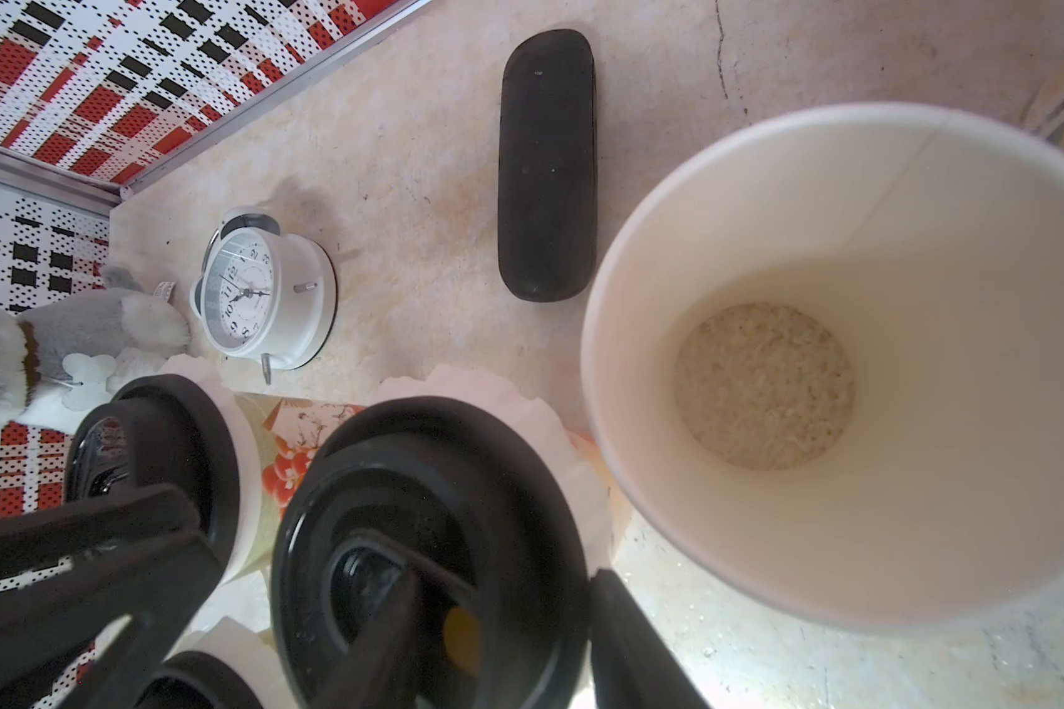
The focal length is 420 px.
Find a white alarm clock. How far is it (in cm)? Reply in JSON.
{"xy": [262, 295], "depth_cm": 35.4}
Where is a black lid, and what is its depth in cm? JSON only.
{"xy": [154, 436], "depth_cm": 15.1}
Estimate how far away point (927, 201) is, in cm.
8.9
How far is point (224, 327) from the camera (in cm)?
37.7
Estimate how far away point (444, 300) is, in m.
0.326
